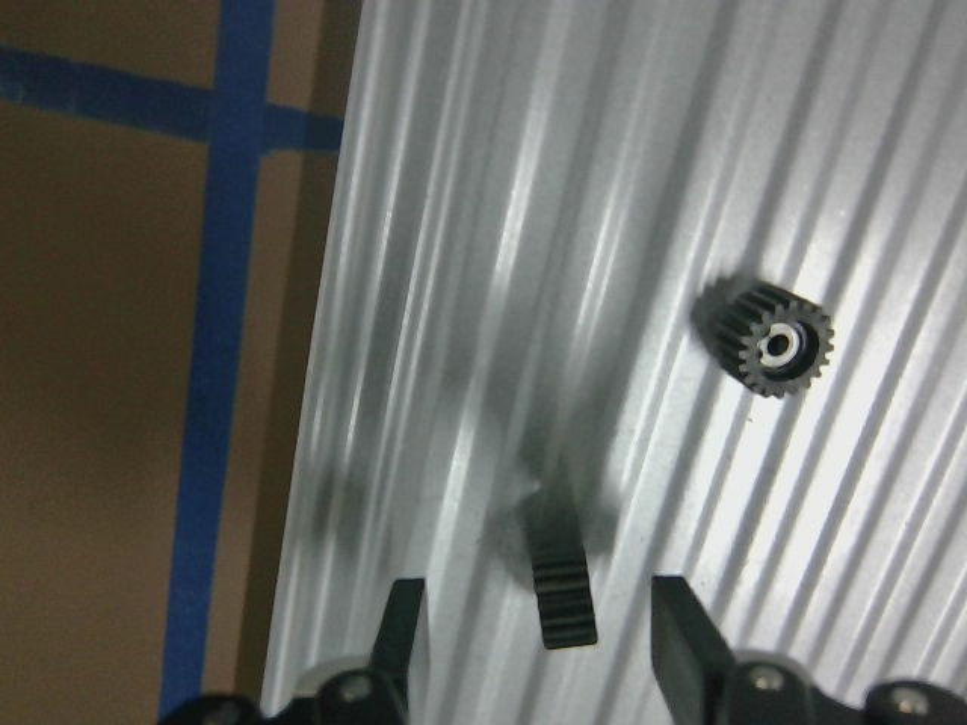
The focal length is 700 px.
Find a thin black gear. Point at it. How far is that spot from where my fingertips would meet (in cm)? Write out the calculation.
Where the fingertips would meet: at (538, 615), depth: about 16.0 cm
Thin black gear: at (562, 573), depth: about 15.3 cm
Forward = object depth - fingertip depth = 15.3 - 16.0 = -0.7 cm
Right of the fingertips: about 0.5 cm
Down from the fingertips: about -1.2 cm
Straight-line distance = sqrt(forward^2 + right^2 + down^2) = sqrt((-0.7)^2 + 0.5^2 + (-1.2)^2) = 1.5 cm
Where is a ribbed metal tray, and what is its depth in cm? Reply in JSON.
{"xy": [454, 228], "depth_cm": 14.2}
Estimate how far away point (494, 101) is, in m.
0.135
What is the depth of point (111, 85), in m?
0.132
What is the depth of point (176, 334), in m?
0.147
